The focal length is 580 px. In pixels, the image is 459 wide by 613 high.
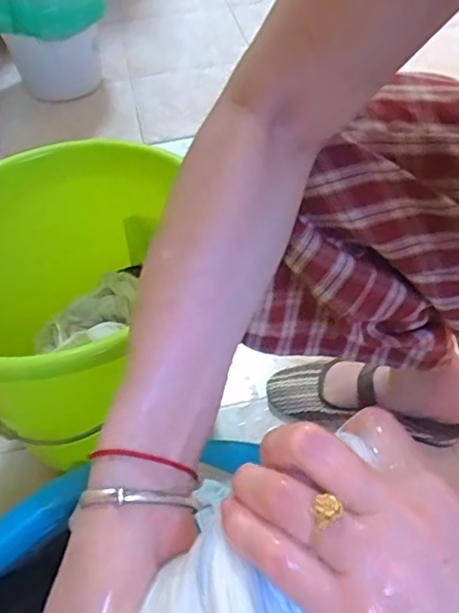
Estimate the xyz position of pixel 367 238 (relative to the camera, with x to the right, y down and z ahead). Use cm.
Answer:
(10.0, -5.0, 42.2)

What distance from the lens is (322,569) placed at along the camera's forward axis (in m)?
0.213

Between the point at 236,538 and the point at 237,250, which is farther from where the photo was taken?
the point at 237,250

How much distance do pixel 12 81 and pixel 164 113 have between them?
41.9 cm

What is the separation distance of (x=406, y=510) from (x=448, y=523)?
0.058ft

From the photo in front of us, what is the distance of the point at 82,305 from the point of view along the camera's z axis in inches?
27.57

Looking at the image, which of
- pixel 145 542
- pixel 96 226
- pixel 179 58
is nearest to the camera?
pixel 145 542

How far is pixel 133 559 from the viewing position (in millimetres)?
251

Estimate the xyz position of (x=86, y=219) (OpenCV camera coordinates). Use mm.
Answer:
(-171, -104, 687)

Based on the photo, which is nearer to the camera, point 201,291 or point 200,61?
point 201,291

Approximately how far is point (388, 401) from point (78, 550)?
1.632 feet

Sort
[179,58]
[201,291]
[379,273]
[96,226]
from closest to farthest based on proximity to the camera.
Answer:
[201,291] → [379,273] → [96,226] → [179,58]

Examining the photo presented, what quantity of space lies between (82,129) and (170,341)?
3.824 ft

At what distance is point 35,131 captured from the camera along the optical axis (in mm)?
1257

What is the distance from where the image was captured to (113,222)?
709 millimetres

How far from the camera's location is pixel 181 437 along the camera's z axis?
0.912 feet

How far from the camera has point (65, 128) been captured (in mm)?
1298

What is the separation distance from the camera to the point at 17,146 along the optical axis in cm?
123.0

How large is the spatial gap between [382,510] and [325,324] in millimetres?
389

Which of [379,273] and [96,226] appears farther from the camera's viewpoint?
[96,226]

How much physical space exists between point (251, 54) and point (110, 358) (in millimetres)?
258

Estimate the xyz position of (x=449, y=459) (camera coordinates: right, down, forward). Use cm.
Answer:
(27.0, 18.7, 72.3)

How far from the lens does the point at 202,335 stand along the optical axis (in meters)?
0.290
